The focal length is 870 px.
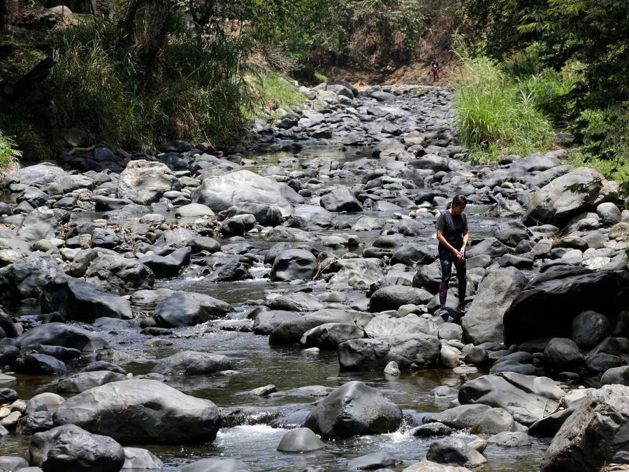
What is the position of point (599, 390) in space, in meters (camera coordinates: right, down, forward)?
(1.51, 0.82, 4.57)

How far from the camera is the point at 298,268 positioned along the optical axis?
10638mm

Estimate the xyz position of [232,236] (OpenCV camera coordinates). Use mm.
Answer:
(-1239, 0, 13166)

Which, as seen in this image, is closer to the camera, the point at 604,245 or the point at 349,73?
the point at 604,245

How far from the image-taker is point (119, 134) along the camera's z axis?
1982cm

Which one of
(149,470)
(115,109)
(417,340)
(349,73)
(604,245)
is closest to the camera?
(149,470)

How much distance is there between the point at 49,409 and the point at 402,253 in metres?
5.86

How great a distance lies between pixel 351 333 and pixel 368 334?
157mm

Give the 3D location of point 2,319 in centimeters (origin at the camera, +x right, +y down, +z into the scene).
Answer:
(-289, 78, 812)

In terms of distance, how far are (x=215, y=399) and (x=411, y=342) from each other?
1.76 meters

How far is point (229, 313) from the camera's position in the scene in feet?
29.5

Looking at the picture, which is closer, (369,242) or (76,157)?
(369,242)

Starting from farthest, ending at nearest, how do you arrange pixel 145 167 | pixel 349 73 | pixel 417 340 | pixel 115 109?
pixel 349 73 > pixel 115 109 > pixel 145 167 > pixel 417 340

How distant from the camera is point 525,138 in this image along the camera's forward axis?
62.1 ft

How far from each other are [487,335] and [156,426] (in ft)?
11.1

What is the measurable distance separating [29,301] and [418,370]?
181 inches

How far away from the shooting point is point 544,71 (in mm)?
21974

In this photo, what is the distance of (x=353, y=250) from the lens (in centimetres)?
1194

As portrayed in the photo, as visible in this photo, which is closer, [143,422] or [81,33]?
[143,422]

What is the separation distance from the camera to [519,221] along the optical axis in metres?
12.5

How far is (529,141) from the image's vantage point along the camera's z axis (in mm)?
18730

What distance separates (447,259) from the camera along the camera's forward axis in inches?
336

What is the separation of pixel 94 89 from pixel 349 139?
8.43 metres
